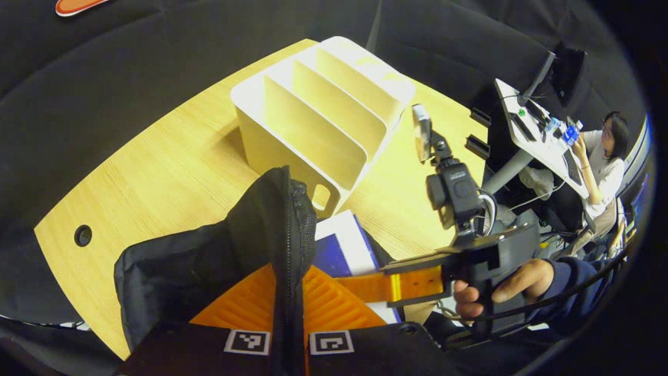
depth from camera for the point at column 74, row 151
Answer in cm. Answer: About 27.7 centimeters from the camera.
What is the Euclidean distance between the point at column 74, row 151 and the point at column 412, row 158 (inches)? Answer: About 30.4 inches apart.
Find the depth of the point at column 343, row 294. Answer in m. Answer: About 0.108 meters.
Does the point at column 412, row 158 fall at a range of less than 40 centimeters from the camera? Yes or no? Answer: no
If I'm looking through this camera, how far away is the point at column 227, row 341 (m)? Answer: 0.061 meters or so.
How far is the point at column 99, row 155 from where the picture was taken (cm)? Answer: It's roughly 35.6 centimeters from the lens.
